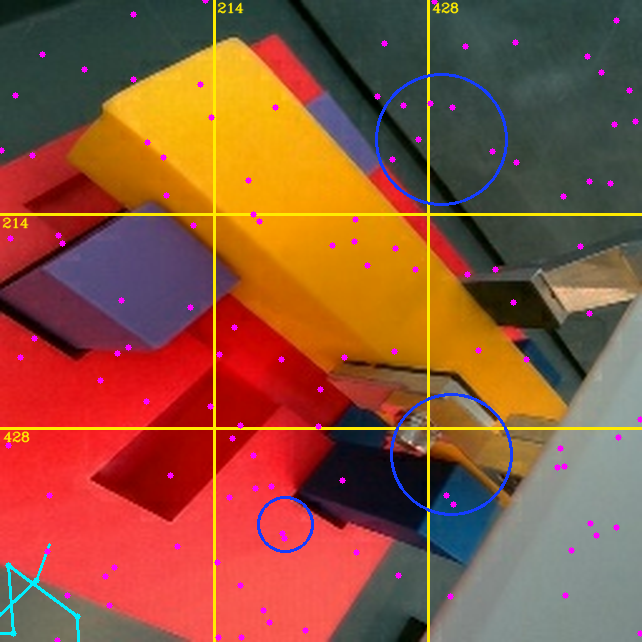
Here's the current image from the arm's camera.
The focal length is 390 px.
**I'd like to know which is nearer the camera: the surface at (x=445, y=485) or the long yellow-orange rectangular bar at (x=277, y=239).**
long yellow-orange rectangular bar at (x=277, y=239)

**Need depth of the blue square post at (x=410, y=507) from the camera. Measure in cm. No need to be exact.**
16

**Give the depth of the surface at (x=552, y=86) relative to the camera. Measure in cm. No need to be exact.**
30

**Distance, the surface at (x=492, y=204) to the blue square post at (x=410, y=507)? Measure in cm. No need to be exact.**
27

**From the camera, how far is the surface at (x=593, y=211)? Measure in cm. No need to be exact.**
34

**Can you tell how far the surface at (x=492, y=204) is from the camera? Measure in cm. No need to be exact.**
34

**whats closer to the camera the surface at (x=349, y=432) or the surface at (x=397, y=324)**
surface at (x=397, y=324)

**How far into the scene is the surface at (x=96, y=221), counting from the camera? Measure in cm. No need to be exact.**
17

